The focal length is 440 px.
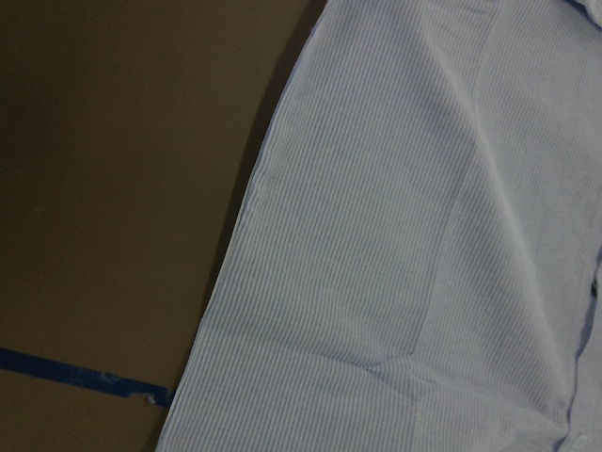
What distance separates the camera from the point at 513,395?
29.6 cm

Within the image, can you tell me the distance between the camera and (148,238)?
23.9cm

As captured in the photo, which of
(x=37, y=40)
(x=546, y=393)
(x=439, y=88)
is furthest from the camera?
(x=546, y=393)

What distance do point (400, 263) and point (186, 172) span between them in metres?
0.14

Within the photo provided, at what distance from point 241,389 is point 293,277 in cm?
6.9

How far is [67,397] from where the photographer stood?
0.750ft

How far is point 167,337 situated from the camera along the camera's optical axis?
0.797ft

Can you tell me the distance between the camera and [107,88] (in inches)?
8.98

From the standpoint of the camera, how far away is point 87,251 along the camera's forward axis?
231 mm

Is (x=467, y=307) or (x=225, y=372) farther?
(x=467, y=307)

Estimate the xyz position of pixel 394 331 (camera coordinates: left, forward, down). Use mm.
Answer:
(-58, 273, 64)

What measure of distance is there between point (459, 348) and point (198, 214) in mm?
188

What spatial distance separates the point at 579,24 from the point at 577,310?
8.12 inches

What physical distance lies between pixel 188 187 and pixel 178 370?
102 mm

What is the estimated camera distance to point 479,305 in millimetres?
290

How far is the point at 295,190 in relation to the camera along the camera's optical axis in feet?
0.83

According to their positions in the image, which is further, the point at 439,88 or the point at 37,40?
the point at 439,88

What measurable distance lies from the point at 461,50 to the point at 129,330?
0.870 ft

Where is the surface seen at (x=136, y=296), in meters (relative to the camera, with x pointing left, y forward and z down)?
(0.090, 0.238, 0.037)

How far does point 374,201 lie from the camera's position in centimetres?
26.7

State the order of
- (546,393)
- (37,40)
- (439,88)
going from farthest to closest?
(546,393)
(439,88)
(37,40)

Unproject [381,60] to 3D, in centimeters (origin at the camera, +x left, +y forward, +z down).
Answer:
(-4.9, 26.7, -10.2)

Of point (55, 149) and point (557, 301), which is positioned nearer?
point (55, 149)
